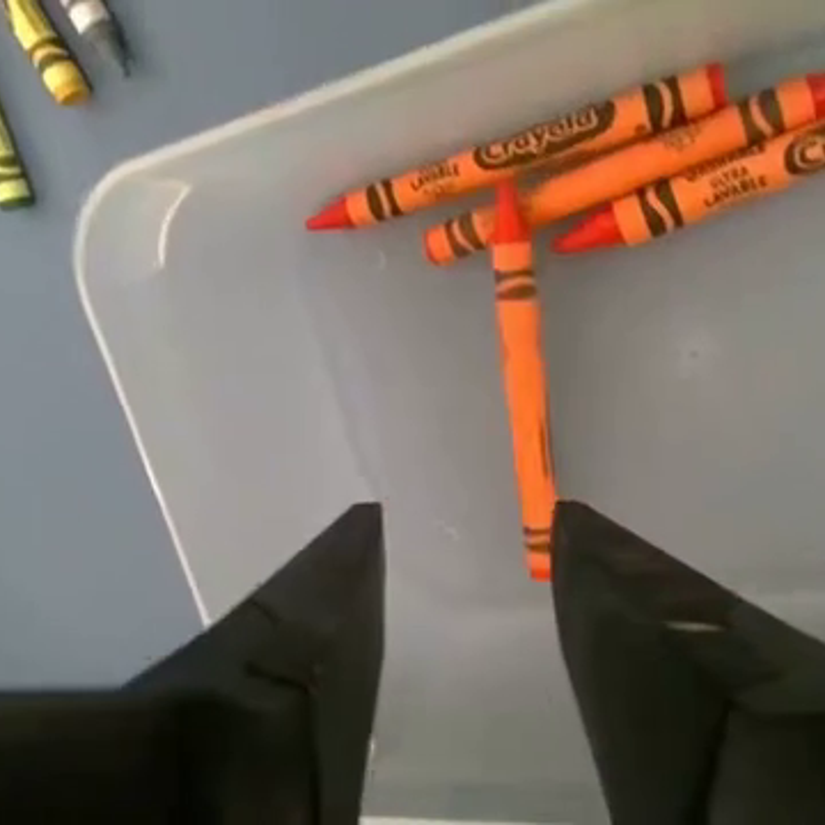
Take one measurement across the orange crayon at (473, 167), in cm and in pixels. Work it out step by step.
Actual size ≈ 8.9 cm
Edge pixels: (309, 223), (722, 85)
Size in pixels = √((722 - 309)² + (223 - 85)²) = 435 px
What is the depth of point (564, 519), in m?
0.103
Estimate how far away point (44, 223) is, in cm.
20.4
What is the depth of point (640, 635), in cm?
7.8
